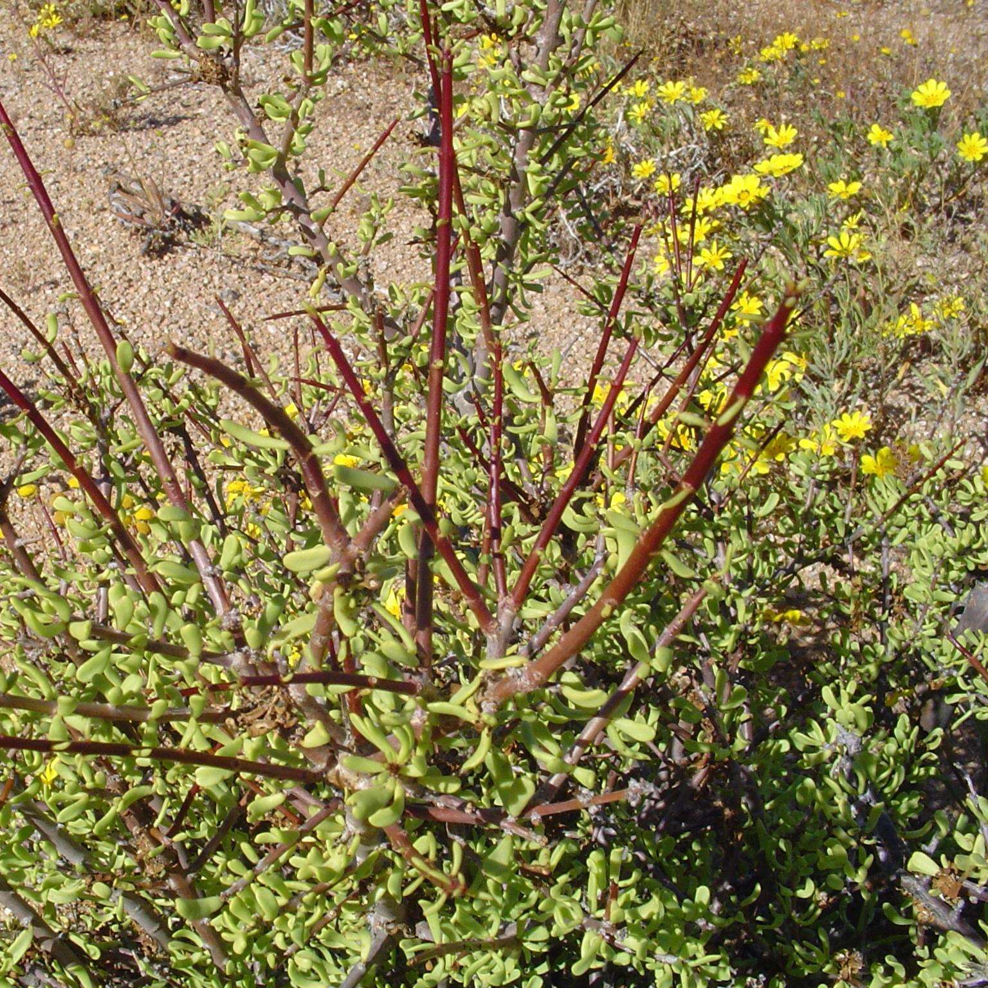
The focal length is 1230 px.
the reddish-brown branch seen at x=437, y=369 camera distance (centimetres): 43.4
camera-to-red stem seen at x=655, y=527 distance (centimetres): 39.4
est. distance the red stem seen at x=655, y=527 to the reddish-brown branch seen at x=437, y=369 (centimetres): 9.5
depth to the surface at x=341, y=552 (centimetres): 43.7
